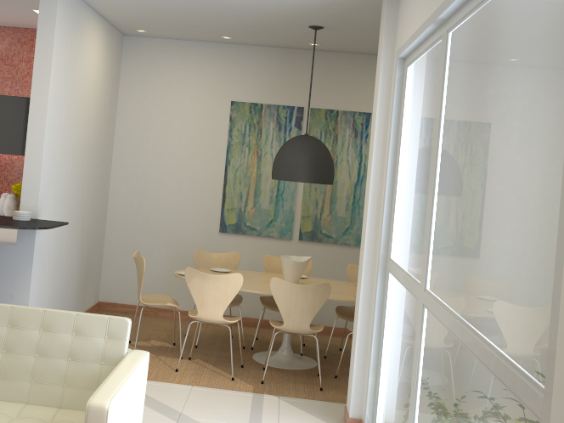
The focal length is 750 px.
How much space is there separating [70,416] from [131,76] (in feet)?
17.5

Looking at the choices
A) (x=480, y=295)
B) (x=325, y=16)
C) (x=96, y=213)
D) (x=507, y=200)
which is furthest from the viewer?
(x=96, y=213)

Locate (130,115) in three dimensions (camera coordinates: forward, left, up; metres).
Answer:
(8.52, 1.75, 1.10)

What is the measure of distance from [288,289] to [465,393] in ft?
11.3

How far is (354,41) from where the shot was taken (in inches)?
305

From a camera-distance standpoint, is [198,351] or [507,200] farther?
[198,351]

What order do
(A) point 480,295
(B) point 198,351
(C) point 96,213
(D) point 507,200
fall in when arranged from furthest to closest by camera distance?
1. (C) point 96,213
2. (B) point 198,351
3. (A) point 480,295
4. (D) point 507,200

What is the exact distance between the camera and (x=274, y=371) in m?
6.90

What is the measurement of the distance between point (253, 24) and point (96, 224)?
279 centimetres

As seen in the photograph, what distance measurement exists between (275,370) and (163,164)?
286 cm

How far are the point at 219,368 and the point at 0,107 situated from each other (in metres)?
3.89

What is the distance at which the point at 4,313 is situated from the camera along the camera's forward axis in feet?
13.4

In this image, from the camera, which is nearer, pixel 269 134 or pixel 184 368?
pixel 184 368

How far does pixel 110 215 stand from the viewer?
8.59 m

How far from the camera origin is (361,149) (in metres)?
8.51

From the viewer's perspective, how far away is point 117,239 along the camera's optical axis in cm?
860

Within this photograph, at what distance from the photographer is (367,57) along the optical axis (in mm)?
8473

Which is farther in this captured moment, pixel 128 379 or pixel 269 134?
pixel 269 134

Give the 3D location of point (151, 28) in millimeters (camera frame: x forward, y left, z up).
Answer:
(7927, 1404, 1975)

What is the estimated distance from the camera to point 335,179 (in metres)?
8.53

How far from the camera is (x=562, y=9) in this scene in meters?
2.24

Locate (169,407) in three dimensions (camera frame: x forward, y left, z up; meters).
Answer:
(5.58, 0.83, -1.43)

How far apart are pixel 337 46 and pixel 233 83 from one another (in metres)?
1.26
